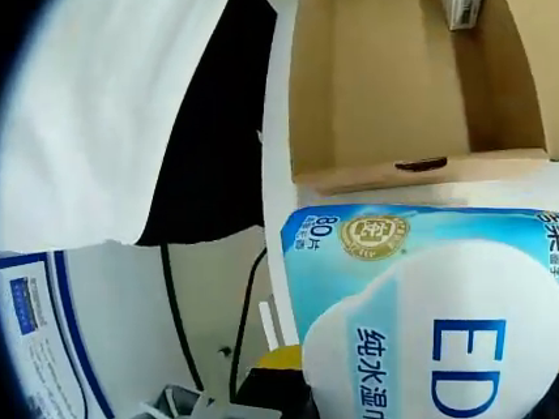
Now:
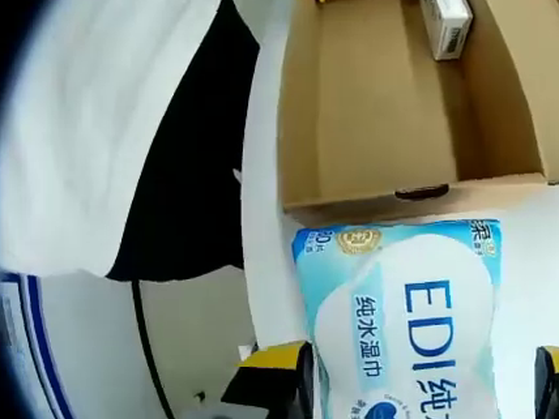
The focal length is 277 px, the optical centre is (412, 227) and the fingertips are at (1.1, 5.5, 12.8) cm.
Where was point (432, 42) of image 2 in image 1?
[447, 13]
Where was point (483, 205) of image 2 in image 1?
[490, 178]
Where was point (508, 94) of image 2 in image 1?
[517, 66]
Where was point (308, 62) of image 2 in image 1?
[319, 35]
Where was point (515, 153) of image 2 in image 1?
[522, 126]
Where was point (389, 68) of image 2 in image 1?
[402, 39]
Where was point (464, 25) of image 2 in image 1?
out of view
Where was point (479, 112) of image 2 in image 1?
[493, 83]
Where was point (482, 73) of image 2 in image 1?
[494, 44]
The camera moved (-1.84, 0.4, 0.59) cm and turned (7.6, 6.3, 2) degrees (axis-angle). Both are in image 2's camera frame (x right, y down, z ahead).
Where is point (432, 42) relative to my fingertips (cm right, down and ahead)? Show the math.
Same point in image 1: (447, 13)
Lens distortion: too large to triangulate
Depth ≈ 23.6 cm
Right of the camera ≈ 2.1 cm
Down from the camera ≈ -18.9 cm
From the fingertips = (right, down, depth) − fingertips = (2.1, -18.9, 23.6) − (1.1, 5.5, 12.8) = (1.0, -24.4, 10.8) cm
Between the fingers? no
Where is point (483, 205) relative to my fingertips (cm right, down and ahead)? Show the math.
Same point in image 1: (490, 178)
Lens distortion: small
With the camera's turn undone = (490, 178) rotated by (-7.6, -6.3, -2) degrees = (456, 214)
Disparity in x = 456 − 483 = -27 px
Pixels from centre = 456 − 412 = 44 px
Depth = (focal length × move right − pixels from centre × move ahead) / disparity = (277 × (-1.84) − 44 × 0.59) / (-27) = (-509.68 − 25.96) / (-27) = -535.64 / (-27) = 19.8 cm
Right of the camera ≈ 5.3 cm
Down from the camera ≈ -1.6 cm
From the fingertips = (right, down, depth) − fingertips = (5.3, -1.6, 19.8) − (1.1, 5.5, 12.8) = (4.2, -7.1, 7.0) cm
Between the fingers? no
